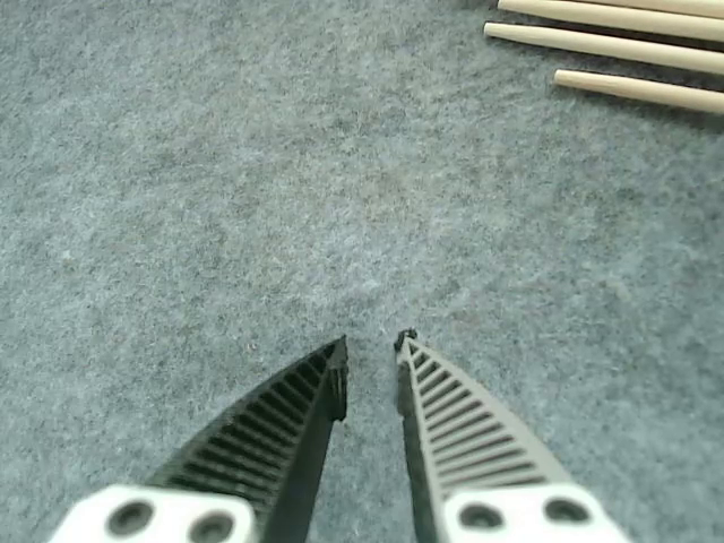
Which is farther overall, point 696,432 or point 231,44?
point 231,44

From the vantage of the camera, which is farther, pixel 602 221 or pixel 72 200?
pixel 72 200

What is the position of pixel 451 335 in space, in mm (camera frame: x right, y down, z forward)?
(28, 20, 157)

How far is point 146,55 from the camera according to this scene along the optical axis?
242mm

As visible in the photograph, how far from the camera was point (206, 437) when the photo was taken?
9.3 centimetres

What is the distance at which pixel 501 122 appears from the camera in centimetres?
17.2

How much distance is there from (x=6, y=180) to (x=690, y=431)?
0.965 feet

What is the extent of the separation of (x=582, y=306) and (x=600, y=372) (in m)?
0.019

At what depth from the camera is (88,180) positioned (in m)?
0.229

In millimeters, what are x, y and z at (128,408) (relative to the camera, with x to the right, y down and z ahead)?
(-85, 50, 186)

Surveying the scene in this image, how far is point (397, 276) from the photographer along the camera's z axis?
0.168m

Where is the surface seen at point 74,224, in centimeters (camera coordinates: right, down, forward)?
(-12.5, -2.0, 22.3)

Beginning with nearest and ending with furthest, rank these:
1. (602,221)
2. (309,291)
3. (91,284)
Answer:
(602,221), (309,291), (91,284)

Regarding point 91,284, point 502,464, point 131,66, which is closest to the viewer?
point 502,464

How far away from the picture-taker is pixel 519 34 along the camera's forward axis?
0.579ft

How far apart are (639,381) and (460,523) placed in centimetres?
9.0

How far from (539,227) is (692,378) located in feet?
0.188

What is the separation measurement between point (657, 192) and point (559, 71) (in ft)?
0.165

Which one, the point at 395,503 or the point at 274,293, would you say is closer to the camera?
the point at 395,503

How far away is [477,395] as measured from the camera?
0.328 feet

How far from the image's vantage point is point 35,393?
202mm

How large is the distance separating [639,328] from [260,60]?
176 mm

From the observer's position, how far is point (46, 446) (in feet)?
0.631
